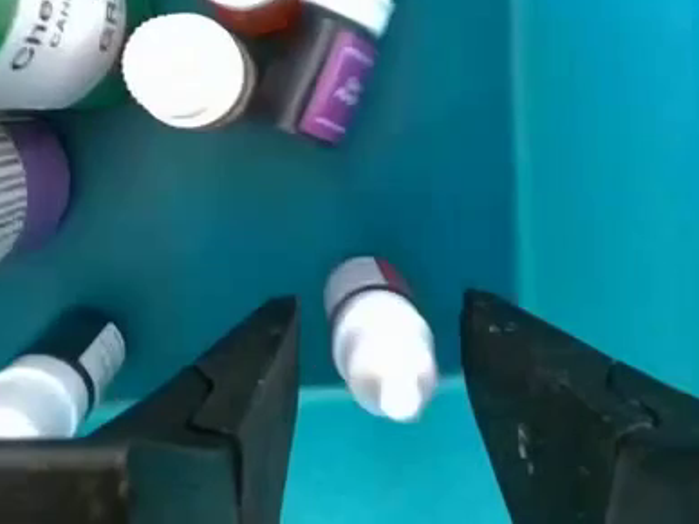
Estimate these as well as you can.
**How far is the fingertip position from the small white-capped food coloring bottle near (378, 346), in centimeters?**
2.5 centimetres.

